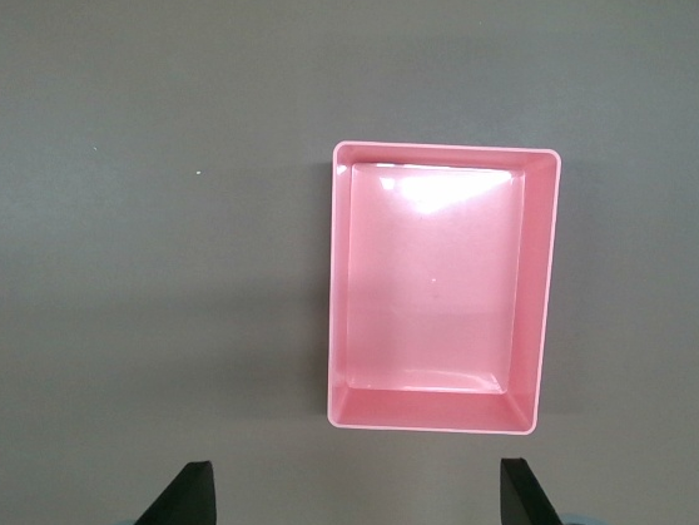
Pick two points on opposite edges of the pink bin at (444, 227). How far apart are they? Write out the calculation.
Real size ≈ 32.5 cm
Opposite edges: (435, 429), (447, 145)
Size in the image = sqrt((447 - 435)^2 + (429 - 145)^2) = 284 px
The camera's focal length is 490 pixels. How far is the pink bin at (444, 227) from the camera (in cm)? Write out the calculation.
Distance = focal length * real size / size in the image = 490 * 32.5 / 284 = 56.1 cm
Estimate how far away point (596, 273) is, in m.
0.624
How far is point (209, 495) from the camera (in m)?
0.145
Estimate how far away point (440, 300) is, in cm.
63.6
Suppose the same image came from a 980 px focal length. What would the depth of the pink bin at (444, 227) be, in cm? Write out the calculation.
Distance = focal length * real size / size in the image = 980 * 32.5 / 284 = 112.1 cm
